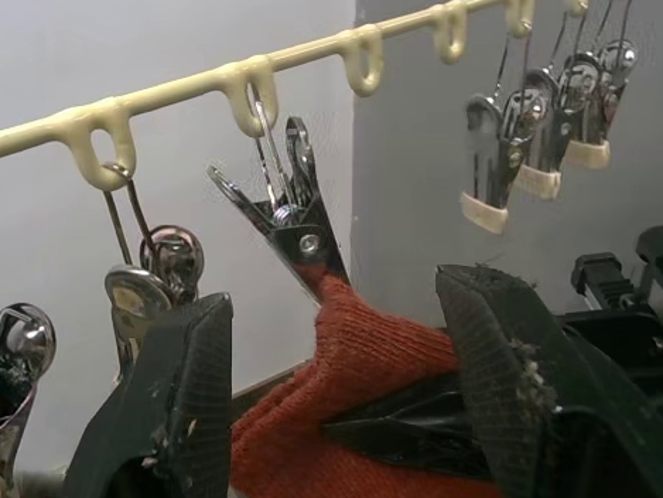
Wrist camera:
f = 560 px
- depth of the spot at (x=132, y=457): 6 cm
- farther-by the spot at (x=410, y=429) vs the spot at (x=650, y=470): 6 cm
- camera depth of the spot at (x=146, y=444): 7 cm
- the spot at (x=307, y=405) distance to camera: 13 cm
